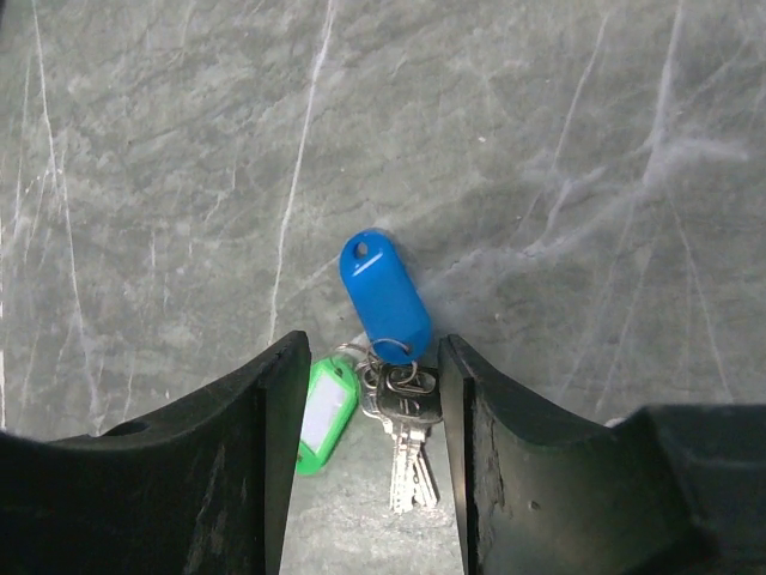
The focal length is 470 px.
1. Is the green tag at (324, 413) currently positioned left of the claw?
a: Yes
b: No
a: Yes
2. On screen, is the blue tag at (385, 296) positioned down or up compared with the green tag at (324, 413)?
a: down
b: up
b: up
